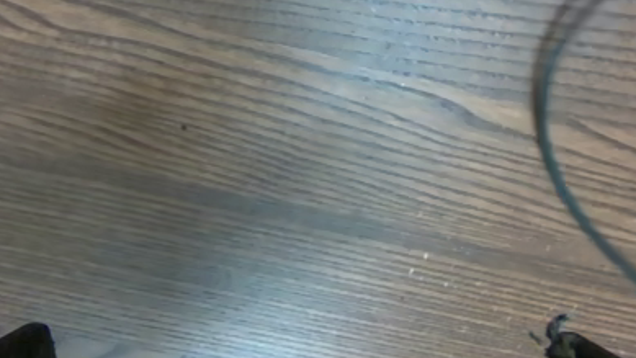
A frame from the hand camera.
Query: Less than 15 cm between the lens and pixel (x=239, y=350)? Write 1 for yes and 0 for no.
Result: 0
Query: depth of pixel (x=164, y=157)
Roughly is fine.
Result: ~25 cm
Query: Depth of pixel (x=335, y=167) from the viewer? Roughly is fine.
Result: ~26 cm
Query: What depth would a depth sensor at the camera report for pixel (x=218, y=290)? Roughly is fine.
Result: ~27 cm
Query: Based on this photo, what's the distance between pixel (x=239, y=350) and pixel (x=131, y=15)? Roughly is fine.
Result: ~17 cm
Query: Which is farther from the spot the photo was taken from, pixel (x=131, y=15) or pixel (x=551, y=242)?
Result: pixel (x=551, y=242)
